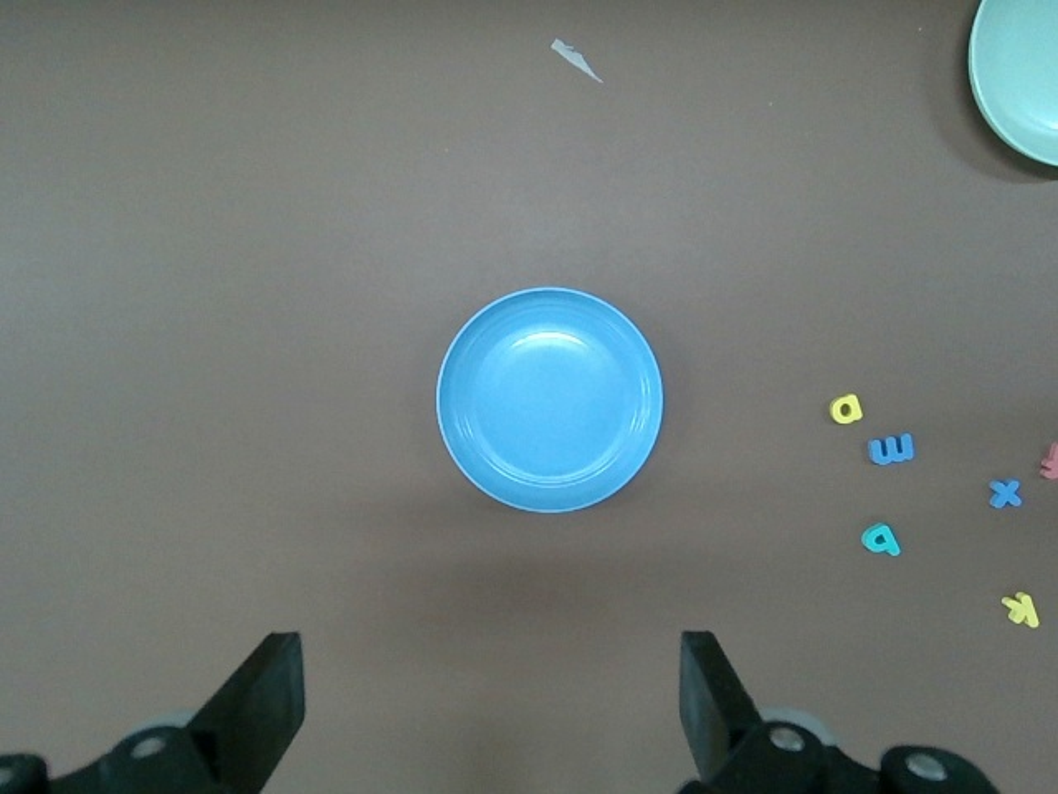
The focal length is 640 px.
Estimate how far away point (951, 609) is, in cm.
59.2
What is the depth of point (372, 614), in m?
0.610
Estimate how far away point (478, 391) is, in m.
0.577
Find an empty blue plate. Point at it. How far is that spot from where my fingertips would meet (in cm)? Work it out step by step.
Where the fingertips would meet: at (493, 646), depth ~ 16.4 cm
Empty blue plate: at (549, 397), depth ~ 57.8 cm
Forward = object depth - fingertip depth = 57.8 - 16.4 = 41.4 cm
Right of the fingertips ~ 2.4 cm
Down from the fingertips ~ -6.8 cm
Distance = sqrt(forward**2 + right**2 + down**2) = sqrt(41.4**2 + 2.4**2 + (-6.8)**2) = 42.0 cm
